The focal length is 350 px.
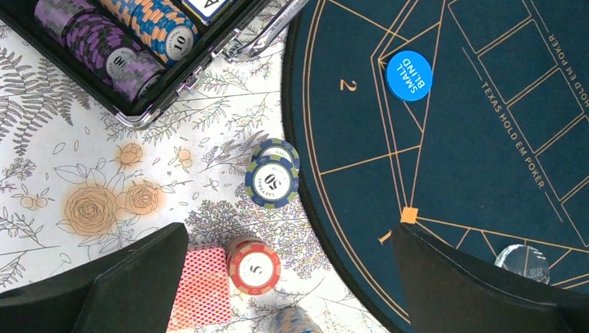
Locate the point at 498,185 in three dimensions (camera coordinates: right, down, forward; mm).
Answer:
(217, 21, 371)

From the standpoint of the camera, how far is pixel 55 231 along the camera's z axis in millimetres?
286

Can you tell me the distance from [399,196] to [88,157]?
0.283 m

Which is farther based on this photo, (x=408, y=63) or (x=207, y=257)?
(x=408, y=63)

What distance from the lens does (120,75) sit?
0.262 m

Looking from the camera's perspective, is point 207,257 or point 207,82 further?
point 207,82

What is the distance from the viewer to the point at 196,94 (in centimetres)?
31.8

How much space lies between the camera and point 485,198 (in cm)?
36.7

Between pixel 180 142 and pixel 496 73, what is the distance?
1.101 feet

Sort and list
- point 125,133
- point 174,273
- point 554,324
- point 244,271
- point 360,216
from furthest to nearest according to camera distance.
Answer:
1. point 360,216
2. point 125,133
3. point 244,271
4. point 174,273
5. point 554,324

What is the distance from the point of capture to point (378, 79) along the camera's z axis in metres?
0.351

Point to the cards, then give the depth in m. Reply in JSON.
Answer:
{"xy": [203, 286], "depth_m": 0.285}

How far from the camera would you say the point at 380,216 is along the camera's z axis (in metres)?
0.341

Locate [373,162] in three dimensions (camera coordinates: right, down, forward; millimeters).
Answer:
(77, -3, 344)

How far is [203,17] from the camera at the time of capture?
0.968 feet

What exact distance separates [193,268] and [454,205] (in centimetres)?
26.2

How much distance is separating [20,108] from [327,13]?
0.917 feet

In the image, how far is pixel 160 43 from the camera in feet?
0.908
